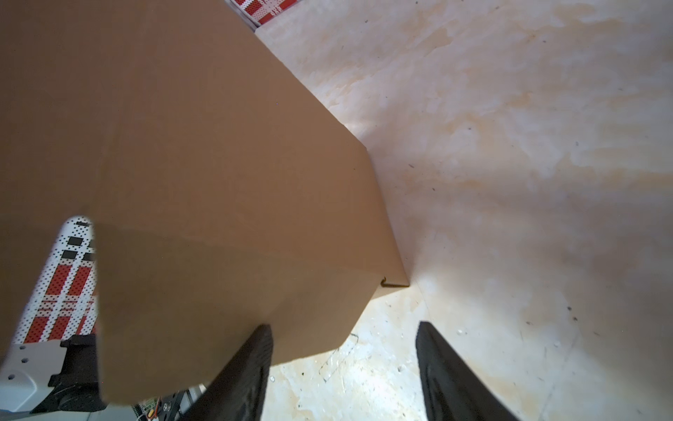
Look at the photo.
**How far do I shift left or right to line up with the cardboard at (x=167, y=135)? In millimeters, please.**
Roughly 50 millimeters to the left.

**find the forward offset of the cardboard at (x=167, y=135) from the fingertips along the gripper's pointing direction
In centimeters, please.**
Roughly 0.9 centimeters ahead of the tips.

